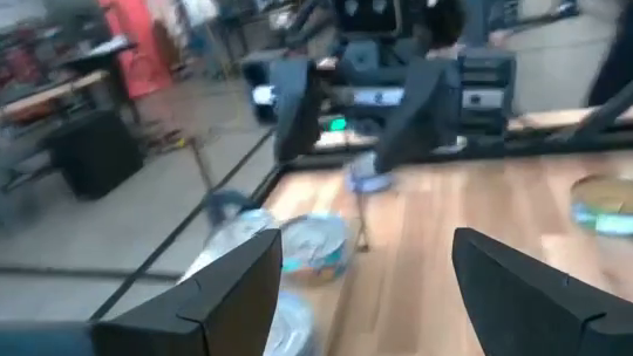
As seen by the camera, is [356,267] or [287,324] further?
[356,267]

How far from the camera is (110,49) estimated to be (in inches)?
155.54

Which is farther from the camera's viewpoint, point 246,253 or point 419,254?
point 419,254

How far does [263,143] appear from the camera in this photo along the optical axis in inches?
139.14

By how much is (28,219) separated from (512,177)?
12.033 feet

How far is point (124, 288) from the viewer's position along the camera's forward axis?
6.820 ft

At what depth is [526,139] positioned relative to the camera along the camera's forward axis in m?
0.604

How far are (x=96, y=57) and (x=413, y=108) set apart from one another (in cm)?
437.8

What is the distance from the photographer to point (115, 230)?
8.768ft

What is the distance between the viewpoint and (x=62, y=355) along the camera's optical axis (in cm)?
3.7

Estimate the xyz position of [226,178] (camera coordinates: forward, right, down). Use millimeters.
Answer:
(3030, -700, 6)

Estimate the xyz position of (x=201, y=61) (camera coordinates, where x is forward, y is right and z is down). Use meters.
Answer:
(4.804, -1.427, -1.446)

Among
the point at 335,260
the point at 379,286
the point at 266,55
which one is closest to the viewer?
the point at 266,55

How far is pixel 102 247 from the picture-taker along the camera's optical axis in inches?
98.41

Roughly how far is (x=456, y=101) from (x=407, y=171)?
434 millimetres

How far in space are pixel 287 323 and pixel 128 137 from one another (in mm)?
3596

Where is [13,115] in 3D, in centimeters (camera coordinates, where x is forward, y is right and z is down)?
(314.2, -241.0, -49.9)

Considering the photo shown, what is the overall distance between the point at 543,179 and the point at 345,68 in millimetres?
422

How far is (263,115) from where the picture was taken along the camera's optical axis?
11.64 inches

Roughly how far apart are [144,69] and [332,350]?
4.636 metres

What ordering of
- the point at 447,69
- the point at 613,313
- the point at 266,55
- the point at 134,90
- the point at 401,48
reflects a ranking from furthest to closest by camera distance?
the point at 134,90
the point at 266,55
the point at 401,48
the point at 447,69
the point at 613,313

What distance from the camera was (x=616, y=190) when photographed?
452mm

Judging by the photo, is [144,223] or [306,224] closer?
[306,224]
